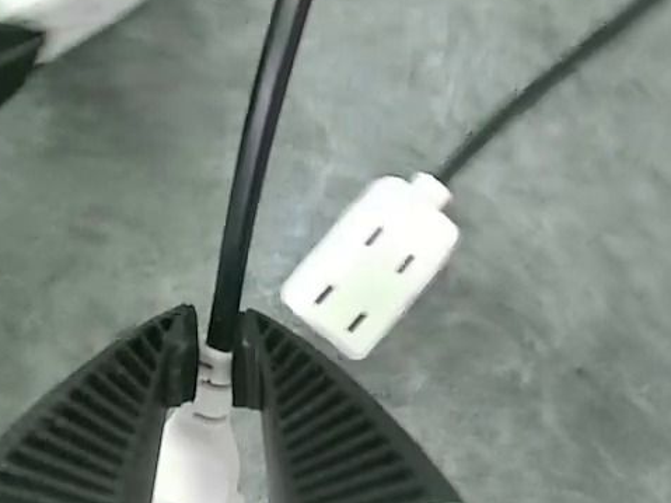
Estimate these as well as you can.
the white plug at column 357, row 282 width (inches) = 1.2
the white plug at column 357, row 282 span (inches) = 2.2
depth reading for the white plug at column 357, row 282 (inches) = 7.0
